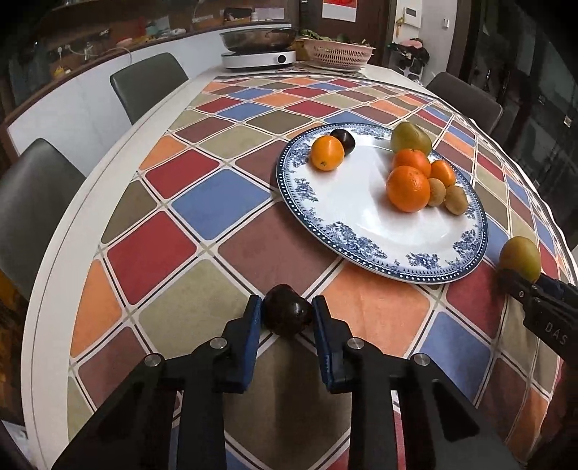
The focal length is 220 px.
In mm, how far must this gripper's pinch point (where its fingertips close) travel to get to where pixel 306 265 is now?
30

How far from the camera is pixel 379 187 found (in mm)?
187

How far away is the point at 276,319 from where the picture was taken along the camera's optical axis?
110mm

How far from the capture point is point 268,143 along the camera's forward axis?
0.23m

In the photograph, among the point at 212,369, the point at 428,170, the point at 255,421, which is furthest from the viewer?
the point at 428,170

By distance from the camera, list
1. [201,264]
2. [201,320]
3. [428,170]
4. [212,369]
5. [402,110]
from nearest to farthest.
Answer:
1. [212,369]
2. [201,320]
3. [201,264]
4. [428,170]
5. [402,110]

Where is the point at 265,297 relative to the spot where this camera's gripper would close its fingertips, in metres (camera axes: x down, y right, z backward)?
(-0.006, -0.011, 0.010)

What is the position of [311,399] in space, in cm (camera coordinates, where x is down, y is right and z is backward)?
(8.2, 1.3, -9.8)

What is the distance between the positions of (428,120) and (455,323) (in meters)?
0.41

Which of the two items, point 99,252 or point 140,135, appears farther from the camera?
point 140,135

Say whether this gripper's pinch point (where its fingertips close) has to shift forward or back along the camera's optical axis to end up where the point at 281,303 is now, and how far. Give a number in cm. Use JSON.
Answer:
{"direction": "back", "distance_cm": 1.8}

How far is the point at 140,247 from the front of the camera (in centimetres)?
15.3

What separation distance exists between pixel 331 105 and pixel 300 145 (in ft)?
0.60

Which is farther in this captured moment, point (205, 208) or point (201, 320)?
point (205, 208)

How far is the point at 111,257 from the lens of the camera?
0.482ft

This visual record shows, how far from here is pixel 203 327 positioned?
0.12 meters

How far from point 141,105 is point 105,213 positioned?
1.881ft

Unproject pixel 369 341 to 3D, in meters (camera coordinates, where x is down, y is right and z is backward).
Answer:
(0.056, 0.049, -0.116)

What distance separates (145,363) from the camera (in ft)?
0.20

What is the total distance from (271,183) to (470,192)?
0.22 meters

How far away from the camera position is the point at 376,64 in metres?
1.55

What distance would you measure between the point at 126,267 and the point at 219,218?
0.09 meters

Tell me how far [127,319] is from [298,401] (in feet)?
0.41

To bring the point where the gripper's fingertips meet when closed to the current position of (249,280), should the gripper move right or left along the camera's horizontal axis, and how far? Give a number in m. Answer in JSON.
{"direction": "left", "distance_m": 0.024}

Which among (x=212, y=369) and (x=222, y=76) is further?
(x=222, y=76)

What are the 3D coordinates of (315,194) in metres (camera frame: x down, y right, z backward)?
(-0.041, 0.023, -0.172)

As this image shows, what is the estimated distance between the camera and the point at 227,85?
16.24 inches
